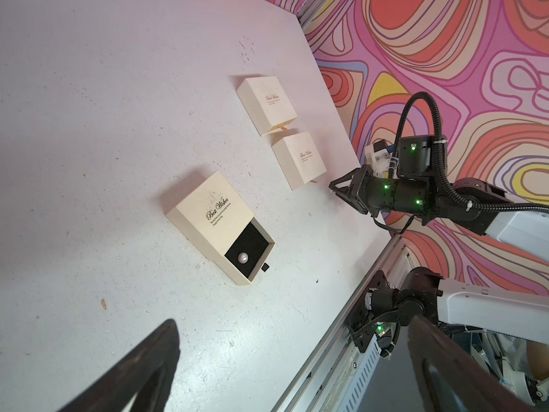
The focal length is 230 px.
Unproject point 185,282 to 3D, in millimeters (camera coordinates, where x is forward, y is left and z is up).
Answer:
(287, 105, -85)

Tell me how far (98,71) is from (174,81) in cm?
9.2

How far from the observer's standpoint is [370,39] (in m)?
0.63

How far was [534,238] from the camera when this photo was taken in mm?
293

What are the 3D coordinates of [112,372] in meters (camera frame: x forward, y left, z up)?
(0.073, 0.047, -0.046)

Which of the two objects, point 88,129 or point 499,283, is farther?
point 499,283

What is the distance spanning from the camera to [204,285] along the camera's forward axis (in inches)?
11.80

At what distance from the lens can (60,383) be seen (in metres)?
0.21

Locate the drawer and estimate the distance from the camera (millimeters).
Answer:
(254, 241), 338 millimeters

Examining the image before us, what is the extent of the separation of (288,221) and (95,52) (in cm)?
34.2

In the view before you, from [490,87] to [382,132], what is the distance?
0.25 meters

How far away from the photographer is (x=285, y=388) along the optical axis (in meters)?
0.33

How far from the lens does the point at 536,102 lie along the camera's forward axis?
0.44 metres

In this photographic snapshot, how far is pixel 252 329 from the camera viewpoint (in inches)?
12.67

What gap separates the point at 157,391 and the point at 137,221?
0.727 ft

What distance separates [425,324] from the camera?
3.24 inches

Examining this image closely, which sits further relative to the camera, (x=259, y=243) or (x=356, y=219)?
(x=356, y=219)

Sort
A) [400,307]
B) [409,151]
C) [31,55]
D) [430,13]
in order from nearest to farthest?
[31,55]
[409,151]
[400,307]
[430,13]
